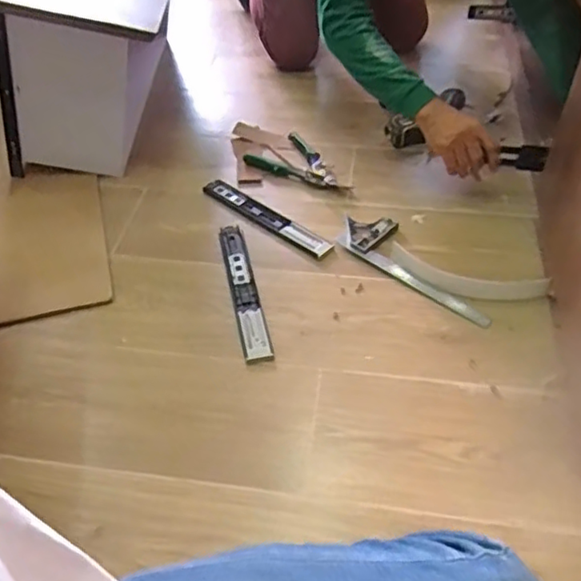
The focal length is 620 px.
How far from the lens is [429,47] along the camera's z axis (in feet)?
5.77

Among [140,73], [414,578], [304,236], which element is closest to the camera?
[414,578]

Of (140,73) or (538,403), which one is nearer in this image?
(538,403)

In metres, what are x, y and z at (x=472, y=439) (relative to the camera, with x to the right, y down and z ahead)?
(0.241, 0.198, 0.817)

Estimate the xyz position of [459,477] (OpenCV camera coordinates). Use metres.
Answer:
(0.213, 0.235, 0.774)

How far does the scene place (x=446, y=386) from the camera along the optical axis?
2.897ft

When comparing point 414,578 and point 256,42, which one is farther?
point 256,42

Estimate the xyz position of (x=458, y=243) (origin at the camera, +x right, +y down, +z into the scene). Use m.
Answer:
(0.299, -0.083, 1.097)

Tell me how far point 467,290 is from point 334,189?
0.35 metres

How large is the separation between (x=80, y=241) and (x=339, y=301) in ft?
1.59

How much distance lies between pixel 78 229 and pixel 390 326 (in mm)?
604

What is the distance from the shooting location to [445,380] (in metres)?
0.89

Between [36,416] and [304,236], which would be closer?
[36,416]

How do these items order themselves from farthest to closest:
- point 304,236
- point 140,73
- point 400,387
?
point 140,73 → point 304,236 → point 400,387

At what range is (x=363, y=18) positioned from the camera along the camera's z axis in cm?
117.7

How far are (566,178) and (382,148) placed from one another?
1.618 feet

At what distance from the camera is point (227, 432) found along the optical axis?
2.729 feet

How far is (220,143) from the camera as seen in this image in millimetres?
1457

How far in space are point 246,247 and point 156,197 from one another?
0.25 meters

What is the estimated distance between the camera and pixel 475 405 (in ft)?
2.82

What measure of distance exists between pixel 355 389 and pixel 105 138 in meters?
0.75

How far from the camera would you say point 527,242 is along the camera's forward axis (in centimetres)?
108.2

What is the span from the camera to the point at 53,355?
3.060 feet
